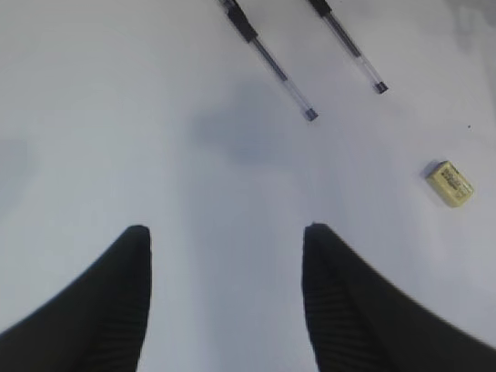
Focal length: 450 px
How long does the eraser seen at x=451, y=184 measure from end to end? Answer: Based on the photo, the length of the eraser seen at x=451, y=184 is estimated at 3.5 cm.
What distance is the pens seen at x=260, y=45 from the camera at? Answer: The camera is separated from the pens seen at x=260, y=45 by 37.1 cm.
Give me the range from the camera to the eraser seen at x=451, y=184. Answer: The camera is separated from the eraser seen at x=451, y=184 by 36.6 cm.
